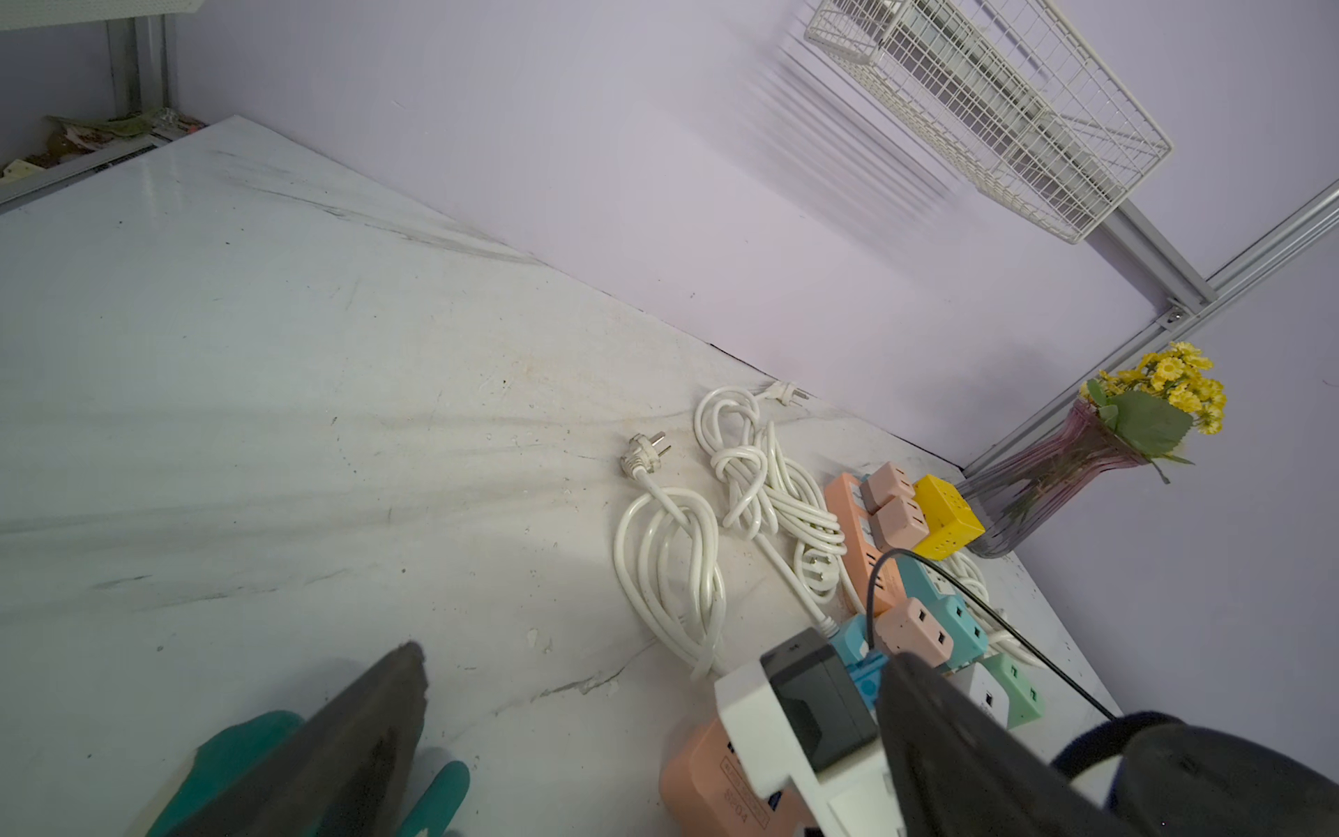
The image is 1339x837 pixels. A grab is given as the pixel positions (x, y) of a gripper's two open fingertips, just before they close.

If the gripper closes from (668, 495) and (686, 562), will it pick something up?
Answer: No

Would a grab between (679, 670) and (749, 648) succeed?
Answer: No

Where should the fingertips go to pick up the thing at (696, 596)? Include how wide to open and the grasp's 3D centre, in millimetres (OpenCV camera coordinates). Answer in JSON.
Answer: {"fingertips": [[653, 553], [719, 545]], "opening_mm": 67, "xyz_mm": [22, 97, 355]}

